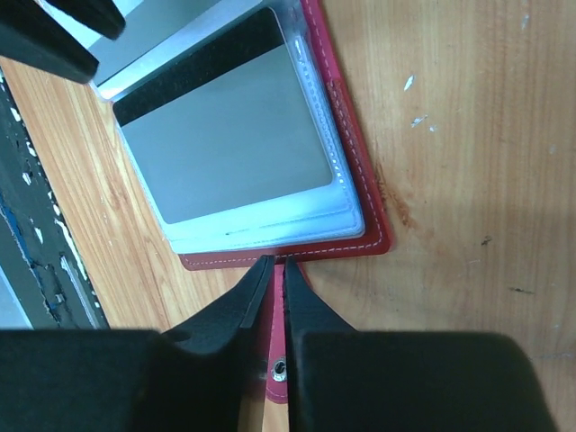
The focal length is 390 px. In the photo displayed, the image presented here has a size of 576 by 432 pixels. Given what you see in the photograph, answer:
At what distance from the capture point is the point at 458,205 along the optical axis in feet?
0.37

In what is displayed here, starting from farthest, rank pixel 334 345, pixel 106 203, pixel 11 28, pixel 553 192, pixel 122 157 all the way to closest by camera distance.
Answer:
1. pixel 106 203
2. pixel 122 157
3. pixel 553 192
4. pixel 11 28
5. pixel 334 345

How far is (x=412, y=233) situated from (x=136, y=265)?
0.515 ft

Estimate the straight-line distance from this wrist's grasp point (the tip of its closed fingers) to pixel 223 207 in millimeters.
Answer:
30

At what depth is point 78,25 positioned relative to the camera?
0.454ft

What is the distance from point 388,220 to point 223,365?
89 mm

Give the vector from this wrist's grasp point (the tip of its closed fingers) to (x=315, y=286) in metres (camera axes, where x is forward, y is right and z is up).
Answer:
(0.006, 0.016, -0.010)

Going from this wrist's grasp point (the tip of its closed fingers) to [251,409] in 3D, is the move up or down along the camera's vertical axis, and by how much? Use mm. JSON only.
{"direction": "down", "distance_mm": 20}

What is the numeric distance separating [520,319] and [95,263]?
0.739 ft

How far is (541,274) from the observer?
11.0 cm

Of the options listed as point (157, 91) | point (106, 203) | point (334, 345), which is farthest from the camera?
point (106, 203)

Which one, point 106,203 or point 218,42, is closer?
point 218,42

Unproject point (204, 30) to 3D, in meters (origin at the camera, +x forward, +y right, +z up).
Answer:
(0.118, -0.026, 0.057)

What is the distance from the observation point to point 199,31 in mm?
119

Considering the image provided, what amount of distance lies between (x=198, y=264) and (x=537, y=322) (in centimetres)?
13.4

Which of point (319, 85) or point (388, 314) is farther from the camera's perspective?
point (388, 314)

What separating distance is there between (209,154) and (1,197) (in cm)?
21.0

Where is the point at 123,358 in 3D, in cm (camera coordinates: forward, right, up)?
(3.2, -1.4, -1.2)

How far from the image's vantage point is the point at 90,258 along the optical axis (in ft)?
0.79

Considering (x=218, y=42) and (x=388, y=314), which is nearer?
(x=218, y=42)

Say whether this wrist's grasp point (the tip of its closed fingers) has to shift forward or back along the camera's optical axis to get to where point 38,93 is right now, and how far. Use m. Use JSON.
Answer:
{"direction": "forward", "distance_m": 0.046}

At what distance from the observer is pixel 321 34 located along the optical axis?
0.11 metres

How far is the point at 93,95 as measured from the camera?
17.5cm

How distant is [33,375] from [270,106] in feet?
0.33

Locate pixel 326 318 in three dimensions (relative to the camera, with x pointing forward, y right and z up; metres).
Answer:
(0.085, 0.008, -0.022)

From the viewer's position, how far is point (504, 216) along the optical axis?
108 millimetres

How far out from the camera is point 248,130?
0.13m
